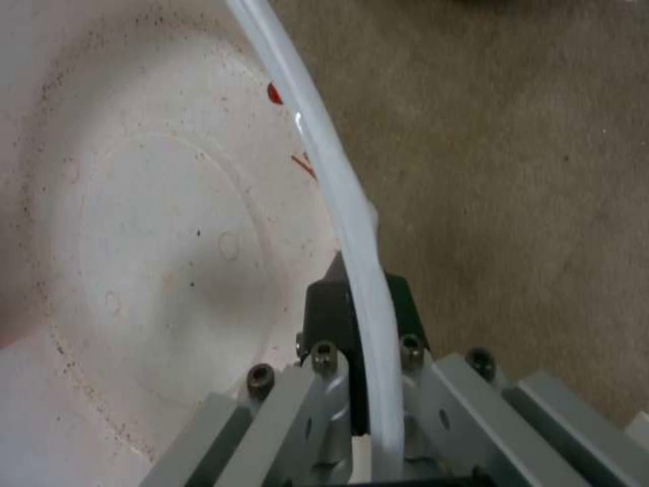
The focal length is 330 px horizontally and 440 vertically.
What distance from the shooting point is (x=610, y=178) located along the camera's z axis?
57.8 centimetres

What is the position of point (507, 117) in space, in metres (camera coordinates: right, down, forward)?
(0.341, -0.179, 0.611)

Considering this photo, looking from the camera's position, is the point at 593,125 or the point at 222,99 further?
the point at 593,125

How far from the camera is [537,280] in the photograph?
25.11 inches

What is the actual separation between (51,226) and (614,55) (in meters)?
0.769

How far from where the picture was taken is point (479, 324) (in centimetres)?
68.4

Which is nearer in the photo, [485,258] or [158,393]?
[158,393]

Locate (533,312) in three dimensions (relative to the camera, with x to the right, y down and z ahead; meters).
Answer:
(0.412, 0.100, 0.648)

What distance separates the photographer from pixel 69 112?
175 millimetres

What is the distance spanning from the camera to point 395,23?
65.5 cm

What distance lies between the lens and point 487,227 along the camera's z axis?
25.64 inches

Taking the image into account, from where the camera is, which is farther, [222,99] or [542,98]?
[542,98]

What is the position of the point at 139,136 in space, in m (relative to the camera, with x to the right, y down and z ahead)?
(-0.101, -0.044, 0.178)

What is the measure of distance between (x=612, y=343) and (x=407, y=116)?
1.667 ft

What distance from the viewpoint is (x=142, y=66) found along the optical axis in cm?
16.7

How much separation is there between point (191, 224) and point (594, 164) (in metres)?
0.690

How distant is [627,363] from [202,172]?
80.0 cm

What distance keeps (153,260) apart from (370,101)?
0.584 meters

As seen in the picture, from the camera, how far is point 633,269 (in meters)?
0.594

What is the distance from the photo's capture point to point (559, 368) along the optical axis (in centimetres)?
64.7

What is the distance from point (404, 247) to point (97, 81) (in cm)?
62.6
